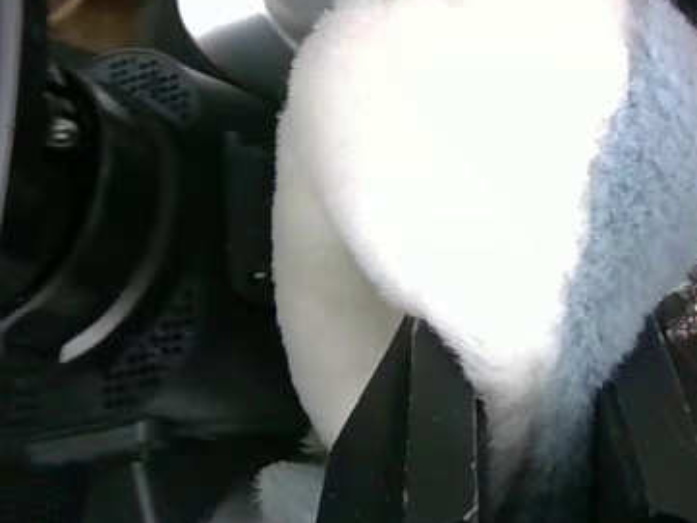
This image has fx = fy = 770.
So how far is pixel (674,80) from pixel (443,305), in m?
approximately 0.031 m
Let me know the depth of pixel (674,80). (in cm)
approximately 6.9 cm
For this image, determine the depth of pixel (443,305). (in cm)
approximately 7.1 cm
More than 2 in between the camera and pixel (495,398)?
yes
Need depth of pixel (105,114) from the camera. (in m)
approximately 0.222 m
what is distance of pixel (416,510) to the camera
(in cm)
approximately 6.3 cm
